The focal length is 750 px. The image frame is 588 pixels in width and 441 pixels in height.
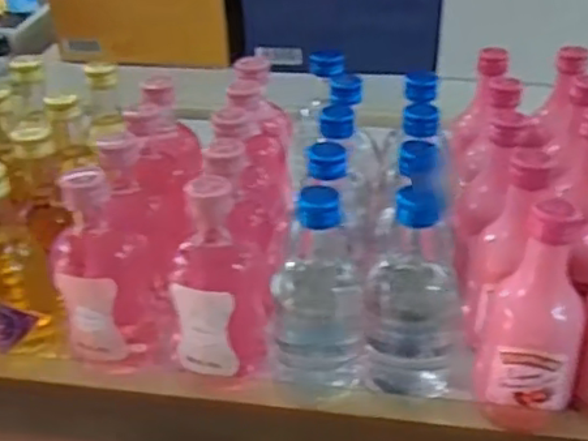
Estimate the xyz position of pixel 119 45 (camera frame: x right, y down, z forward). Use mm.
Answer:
(-174, -175, 745)

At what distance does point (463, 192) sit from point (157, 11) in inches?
19.01

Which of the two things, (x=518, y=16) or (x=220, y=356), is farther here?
(x=518, y=16)

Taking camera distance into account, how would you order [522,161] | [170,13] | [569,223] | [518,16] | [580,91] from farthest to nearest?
[170,13], [518,16], [580,91], [522,161], [569,223]

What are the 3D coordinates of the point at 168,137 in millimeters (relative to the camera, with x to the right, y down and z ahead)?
(-68, -45, 406)

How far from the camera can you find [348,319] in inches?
13.19

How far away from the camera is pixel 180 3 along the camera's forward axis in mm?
782

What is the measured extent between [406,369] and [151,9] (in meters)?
0.54

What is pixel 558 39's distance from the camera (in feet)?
1.99

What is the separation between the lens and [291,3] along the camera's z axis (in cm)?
64.1

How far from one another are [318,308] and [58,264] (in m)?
0.12

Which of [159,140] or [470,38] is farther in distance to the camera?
[470,38]

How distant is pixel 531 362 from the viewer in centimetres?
30.4

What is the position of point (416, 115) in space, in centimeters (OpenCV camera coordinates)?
(6.0, -5.1, 36.9)

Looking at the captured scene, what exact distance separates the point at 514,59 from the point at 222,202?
15.43 inches

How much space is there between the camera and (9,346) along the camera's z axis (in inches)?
13.91

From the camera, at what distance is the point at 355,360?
1.105 ft

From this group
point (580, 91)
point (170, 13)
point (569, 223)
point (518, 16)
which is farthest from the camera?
point (170, 13)

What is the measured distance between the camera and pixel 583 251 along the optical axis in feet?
1.14

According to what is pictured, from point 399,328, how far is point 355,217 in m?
0.07

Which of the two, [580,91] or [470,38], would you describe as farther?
[470,38]

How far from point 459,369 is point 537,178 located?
0.315ft

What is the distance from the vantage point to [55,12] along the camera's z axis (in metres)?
0.70
